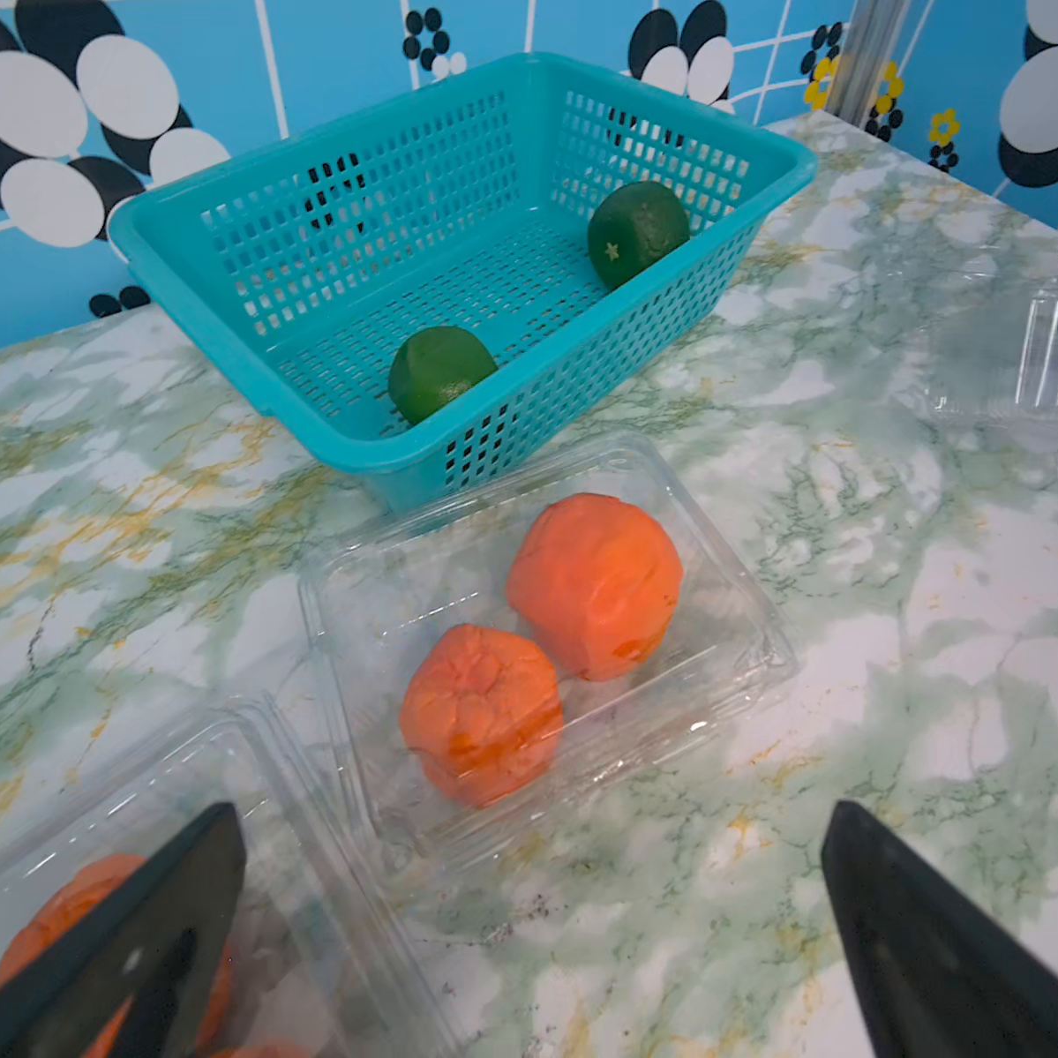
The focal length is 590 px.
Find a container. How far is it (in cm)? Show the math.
Position in the image: (413, 579)
Endpoints: (334, 741), (719, 533)
Span in the image = sqrt((719 - 334)**2 + (741 - 533)**2) = 438 px
Physical span ~ 22.1 cm
Distance = focal length * physical span / span in the image = 590 * 22.1 / 438 = 29.8 cm
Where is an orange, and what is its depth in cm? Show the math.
Position in the image: (483, 708)
Endpoints: (406, 691), (555, 741)
Span in the image = sqrt((555 - 406)**2 + (741 - 691)**2) = 157 px
Physical span ~ 6.2 cm
Distance = focal length * physical span / span in the image = 590 * 6.2 / 157 = 23.3 cm
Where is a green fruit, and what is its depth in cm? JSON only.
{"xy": [636, 226], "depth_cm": 40.5}
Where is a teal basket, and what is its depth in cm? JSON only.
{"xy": [407, 218], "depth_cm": 45.5}
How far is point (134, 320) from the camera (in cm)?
45.4
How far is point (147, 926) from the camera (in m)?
0.074
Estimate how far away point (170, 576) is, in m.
0.320
